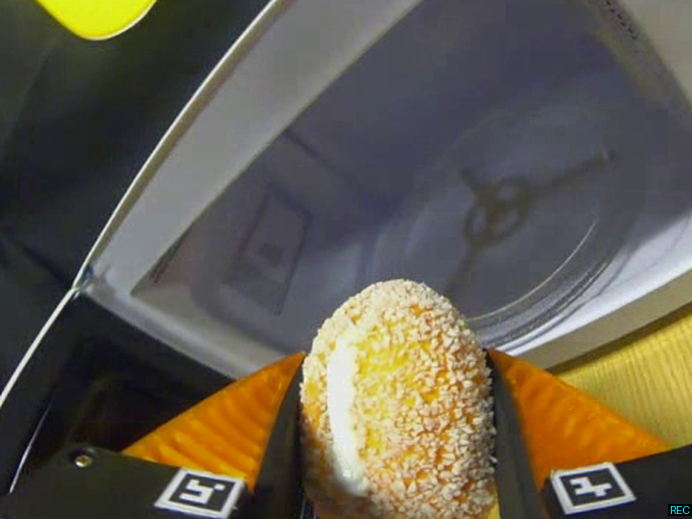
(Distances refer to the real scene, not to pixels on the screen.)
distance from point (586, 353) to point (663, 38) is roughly 20 centimetres
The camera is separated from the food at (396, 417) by 11 centimetres.
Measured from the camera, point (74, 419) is 18 centimetres away.
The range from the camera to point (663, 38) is 10 centimetres.
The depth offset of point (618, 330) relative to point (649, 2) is 12 centimetres.
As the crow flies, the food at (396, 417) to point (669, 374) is 17 centimetres.
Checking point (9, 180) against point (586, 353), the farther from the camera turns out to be point (9, 180).
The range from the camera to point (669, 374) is 19 centimetres.
